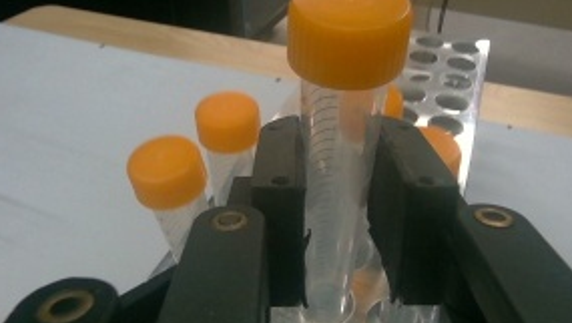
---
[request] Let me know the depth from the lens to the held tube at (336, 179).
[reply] roughly 86 mm
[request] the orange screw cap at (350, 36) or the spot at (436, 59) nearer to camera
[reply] the orange screw cap at (350, 36)
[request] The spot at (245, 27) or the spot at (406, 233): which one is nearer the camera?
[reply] the spot at (406, 233)
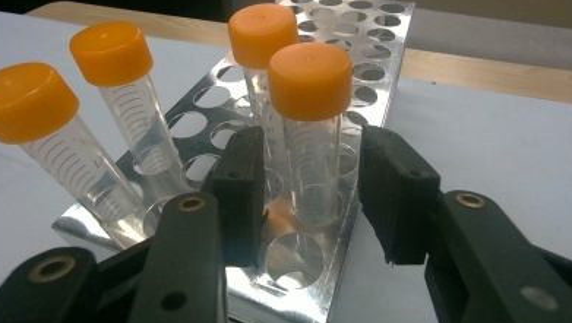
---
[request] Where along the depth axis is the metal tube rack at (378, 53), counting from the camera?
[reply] roughly 187 mm
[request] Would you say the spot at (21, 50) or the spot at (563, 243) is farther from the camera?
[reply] the spot at (21, 50)
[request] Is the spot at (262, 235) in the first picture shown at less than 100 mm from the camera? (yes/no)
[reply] yes
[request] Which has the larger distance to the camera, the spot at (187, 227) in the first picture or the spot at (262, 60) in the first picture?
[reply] the spot at (262, 60) in the first picture
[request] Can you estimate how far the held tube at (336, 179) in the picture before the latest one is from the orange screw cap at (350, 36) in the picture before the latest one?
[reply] roughly 33 mm
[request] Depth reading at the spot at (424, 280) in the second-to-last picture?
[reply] roughly 80 mm
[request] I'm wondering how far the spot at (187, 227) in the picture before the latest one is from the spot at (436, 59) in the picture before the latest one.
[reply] roughly 207 mm
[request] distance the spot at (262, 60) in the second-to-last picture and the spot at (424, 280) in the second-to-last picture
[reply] roughly 410 mm
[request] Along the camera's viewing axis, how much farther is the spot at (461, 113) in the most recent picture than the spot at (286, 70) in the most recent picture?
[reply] roughly 192 mm
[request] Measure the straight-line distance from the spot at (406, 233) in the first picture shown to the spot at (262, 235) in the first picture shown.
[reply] roughly 26 mm
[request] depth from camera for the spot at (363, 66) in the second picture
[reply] roughly 177 mm
